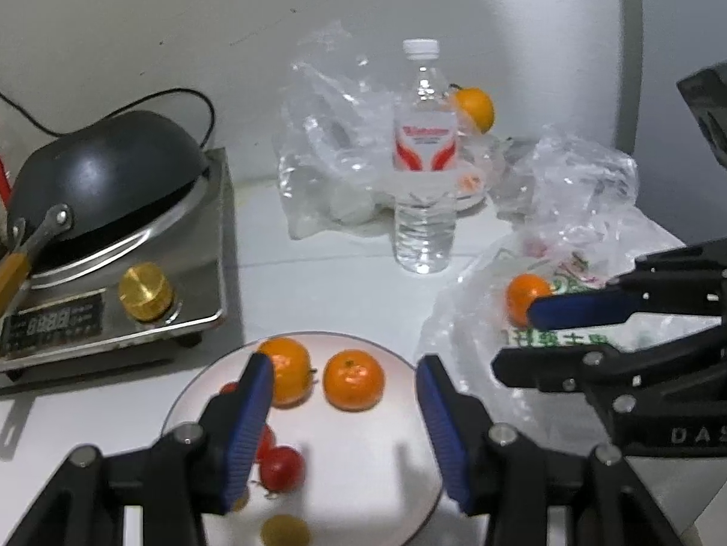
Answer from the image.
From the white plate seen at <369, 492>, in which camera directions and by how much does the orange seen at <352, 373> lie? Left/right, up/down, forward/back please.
9 mm to the left, 65 mm up, 38 mm forward
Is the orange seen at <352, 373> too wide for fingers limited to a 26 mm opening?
yes
